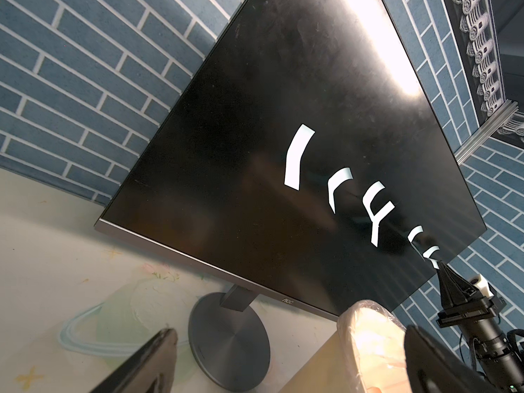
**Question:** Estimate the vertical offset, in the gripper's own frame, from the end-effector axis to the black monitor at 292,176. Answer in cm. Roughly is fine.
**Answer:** down: 3

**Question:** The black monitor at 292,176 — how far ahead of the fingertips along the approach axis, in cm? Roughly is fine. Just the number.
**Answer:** 22

